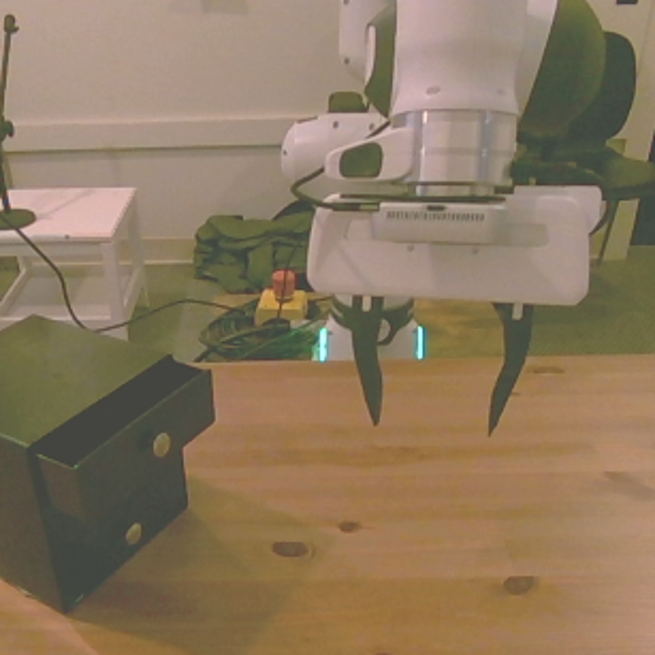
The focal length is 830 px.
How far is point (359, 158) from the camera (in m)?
0.580
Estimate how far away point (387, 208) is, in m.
0.589
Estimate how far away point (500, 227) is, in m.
0.576
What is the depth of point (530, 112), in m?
0.636
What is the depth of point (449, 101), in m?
0.543
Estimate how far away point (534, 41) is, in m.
0.610
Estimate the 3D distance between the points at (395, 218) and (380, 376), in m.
0.116
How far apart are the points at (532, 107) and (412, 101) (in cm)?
13.1
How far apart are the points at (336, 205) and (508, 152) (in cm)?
12.1
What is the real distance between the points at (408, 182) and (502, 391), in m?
0.164
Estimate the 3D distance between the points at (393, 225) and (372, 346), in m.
0.090
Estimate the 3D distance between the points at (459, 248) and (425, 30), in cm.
14.3
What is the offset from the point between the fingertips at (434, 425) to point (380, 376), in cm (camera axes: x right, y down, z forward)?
-4.2, -3.7, -0.6
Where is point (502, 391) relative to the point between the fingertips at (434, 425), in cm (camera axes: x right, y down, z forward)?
4.2, -2.5, -3.3
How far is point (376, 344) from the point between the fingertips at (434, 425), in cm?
7.7
